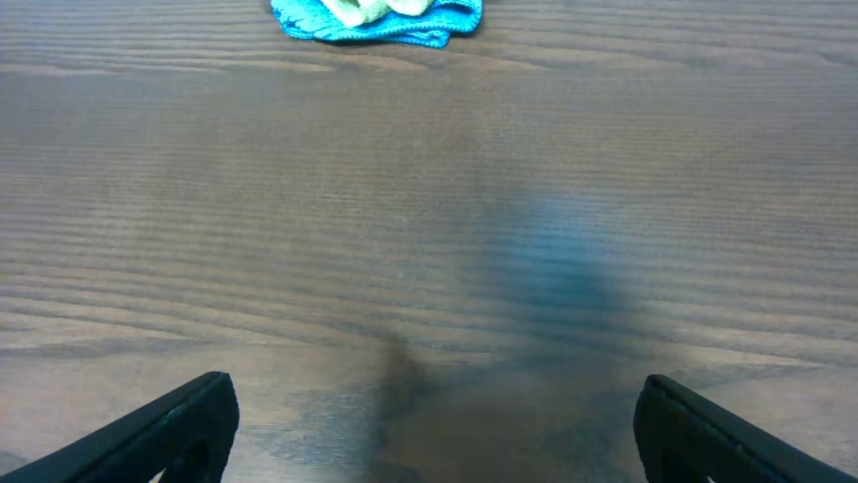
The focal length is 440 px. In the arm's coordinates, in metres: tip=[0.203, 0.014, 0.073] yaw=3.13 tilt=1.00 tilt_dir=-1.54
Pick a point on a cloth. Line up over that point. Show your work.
Cloth: pixel (304, 24)
Going straight down, the gripper lands at: (441, 442)
Error right in the picture ≈ -0.088 m
Error up in the picture ≈ 0.241 m
Picture right, in the arm's axes = (cos(yaw), sin(yaw)) = (cos(3.13), sin(3.13)) = (-1.000, 0.012)
Picture up, in the arm's axes = (-sin(yaw), cos(yaw)) = (-0.012, -1.000)
Move = error right · picture right + error up · picture up = -0.088 · (-1.000, 0.012) + 0.241 · (-0.012, -1.000) = (0.085, -0.242) m
Target = tip + move = (0.203, 0.014) + (0.085, -0.242) = (0.288, -0.228) m
Distance to move = √(0.085² + (-0.242)²) = 0.256 m
Lined up before the move (within 0.02 m)? 0.256 ≥ 0.02, so no
